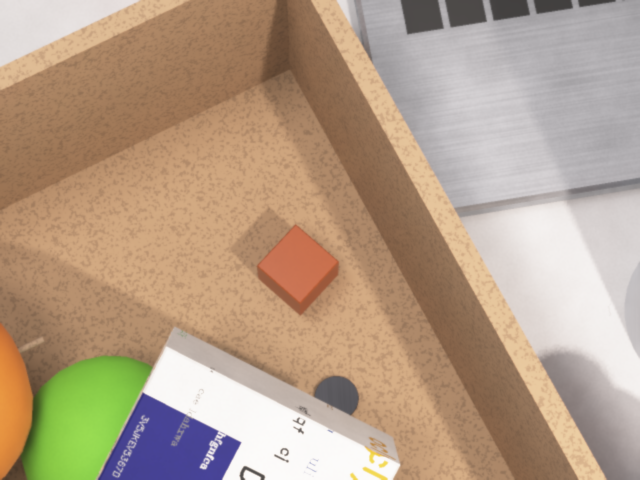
Prompt: i need the depth for the coin at (338, 394)
Report lengths in cm. Round it. Answer in JSON.
Response: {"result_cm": 67}

Prompt: Distance, the coin at (338, 394) to the spot at pixel (79, 44)? Report lengths in cm. Round it. Answer in JSON.
Response: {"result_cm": 18}

Prompt: Not the pixel distance, the real one: how far is the cube at (298, 269) from the spot at pixel (328, 183)? Report lengths in cm. Round it. Answer in JSON.
Response: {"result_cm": 5}

